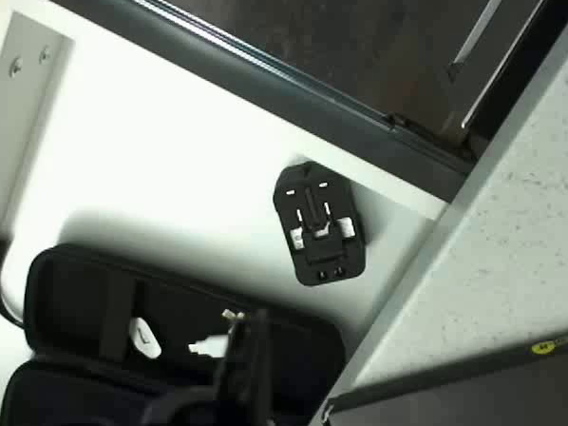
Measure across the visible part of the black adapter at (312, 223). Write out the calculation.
Physical size ≈ 5.3 cm
Opposite edges: (283, 232), (358, 211)
Size in pixels = sqrt((358 - 283)^2 + (232 - 211)^2) = 78 px
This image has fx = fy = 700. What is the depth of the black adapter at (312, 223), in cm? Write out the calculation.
Depth = focal length * physical size / size in pixels = 700 * 5.3 / 78 = 47.6 cm
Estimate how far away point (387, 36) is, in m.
1.126
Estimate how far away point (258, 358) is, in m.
0.139
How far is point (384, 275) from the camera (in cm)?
50.4
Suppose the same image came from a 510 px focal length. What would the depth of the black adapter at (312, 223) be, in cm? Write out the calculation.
Depth = focal length * physical size / size in pixels = 510 * 5.3 / 78 = 34.7 cm
